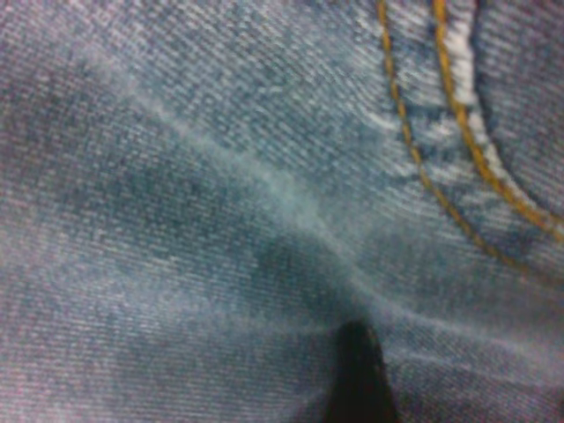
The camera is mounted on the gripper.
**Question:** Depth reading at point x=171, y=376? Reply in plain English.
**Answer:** Point x=171, y=376 sits about 0.108 metres away.

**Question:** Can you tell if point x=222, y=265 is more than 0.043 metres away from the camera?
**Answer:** yes

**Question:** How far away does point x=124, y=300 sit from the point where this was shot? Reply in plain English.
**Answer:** 0.106 metres from the camera.

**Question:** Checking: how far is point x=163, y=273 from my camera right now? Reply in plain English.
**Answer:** I'd say 0.104 metres.

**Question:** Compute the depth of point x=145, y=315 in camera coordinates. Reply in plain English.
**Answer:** I'd estimate 0.108 metres.

